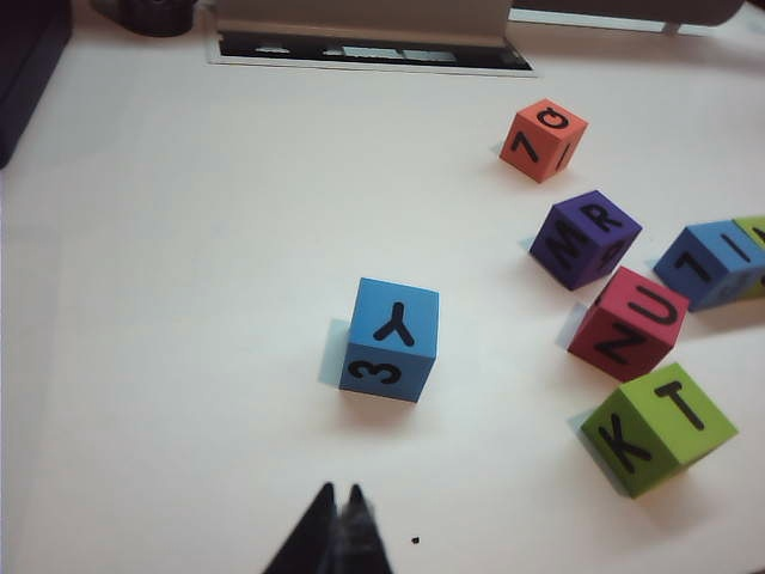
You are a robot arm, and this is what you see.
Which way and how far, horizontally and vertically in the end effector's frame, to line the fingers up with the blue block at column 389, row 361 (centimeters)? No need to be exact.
1 centimeter to the right; 11 centimeters down.
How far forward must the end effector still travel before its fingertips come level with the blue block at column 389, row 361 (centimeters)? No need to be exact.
18 centimeters.
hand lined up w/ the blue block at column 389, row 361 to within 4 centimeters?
No.
